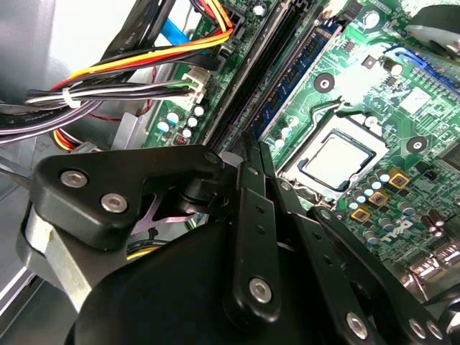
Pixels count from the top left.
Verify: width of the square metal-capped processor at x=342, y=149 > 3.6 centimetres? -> yes
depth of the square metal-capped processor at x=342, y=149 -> 185 millimetres
